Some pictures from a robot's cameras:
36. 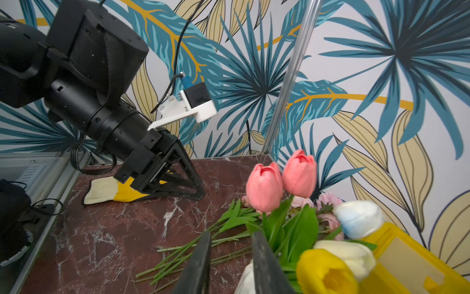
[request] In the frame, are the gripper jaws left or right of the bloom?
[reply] left
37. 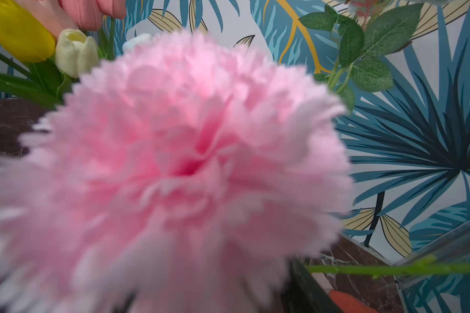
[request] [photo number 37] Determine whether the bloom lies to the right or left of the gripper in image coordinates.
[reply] left
